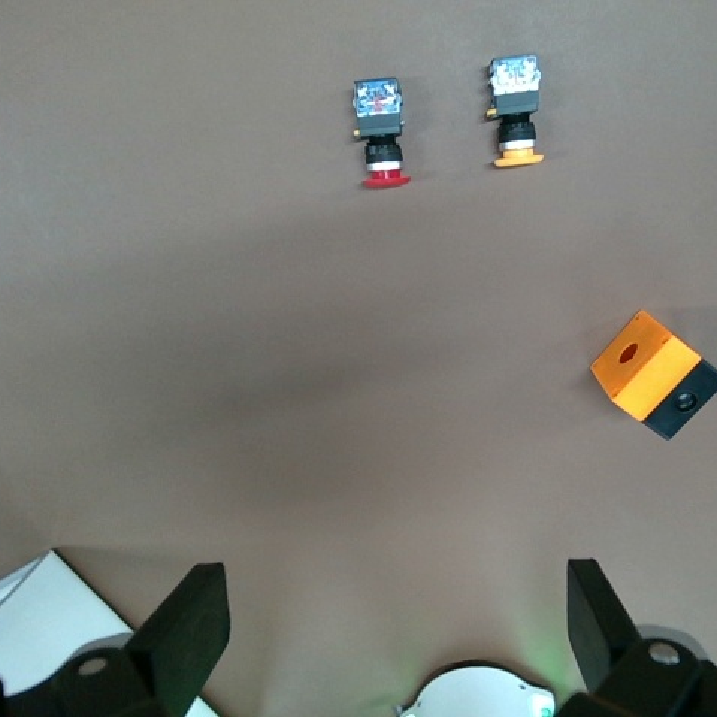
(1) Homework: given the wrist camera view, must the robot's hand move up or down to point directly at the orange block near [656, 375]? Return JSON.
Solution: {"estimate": "up"}
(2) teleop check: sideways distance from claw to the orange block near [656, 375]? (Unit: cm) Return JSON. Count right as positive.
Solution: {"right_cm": 19.3}
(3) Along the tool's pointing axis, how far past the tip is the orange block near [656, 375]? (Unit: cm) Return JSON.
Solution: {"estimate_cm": 30.4}
